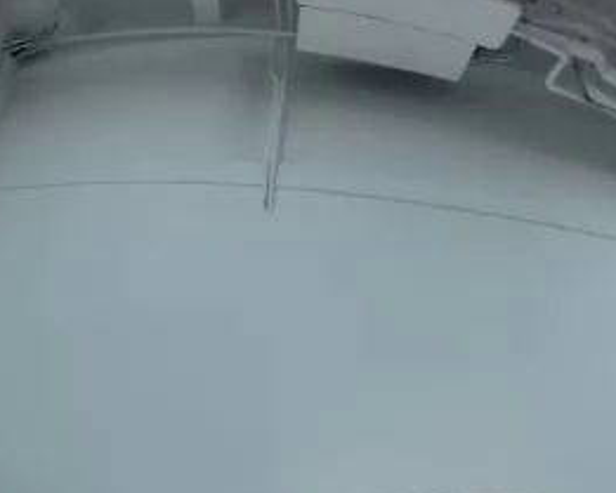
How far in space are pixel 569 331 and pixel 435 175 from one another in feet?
3.145

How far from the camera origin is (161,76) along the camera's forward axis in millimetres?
1790

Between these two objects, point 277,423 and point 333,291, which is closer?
point 277,423

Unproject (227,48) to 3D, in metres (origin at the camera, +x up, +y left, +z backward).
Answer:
(1.028, 0.440, -1.866)

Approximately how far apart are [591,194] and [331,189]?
1.432 metres

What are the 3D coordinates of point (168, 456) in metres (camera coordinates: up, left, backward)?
(-0.695, 0.522, -1.112)

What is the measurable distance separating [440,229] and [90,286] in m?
1.430

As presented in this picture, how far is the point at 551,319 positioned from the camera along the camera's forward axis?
1.300 meters

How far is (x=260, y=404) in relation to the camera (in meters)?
1.184

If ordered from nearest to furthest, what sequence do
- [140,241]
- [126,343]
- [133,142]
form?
[126,343], [140,241], [133,142]

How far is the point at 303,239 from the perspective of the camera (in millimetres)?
1442

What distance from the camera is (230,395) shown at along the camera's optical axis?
3.937ft

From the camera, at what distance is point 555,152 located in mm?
1713

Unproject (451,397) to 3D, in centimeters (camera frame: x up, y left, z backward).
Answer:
(-56.2, -53.0, -117.5)

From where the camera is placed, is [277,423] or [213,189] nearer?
[277,423]

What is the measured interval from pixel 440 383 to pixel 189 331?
0.953 metres

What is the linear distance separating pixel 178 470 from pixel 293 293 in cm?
76.0

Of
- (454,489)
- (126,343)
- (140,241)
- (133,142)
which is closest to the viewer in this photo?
(454,489)

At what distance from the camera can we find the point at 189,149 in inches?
63.51

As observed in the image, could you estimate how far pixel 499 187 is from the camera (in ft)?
5.211

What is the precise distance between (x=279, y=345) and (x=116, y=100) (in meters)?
1.436

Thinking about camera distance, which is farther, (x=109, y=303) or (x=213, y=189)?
(x=213, y=189)

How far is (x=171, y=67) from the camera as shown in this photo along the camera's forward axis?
5.946ft
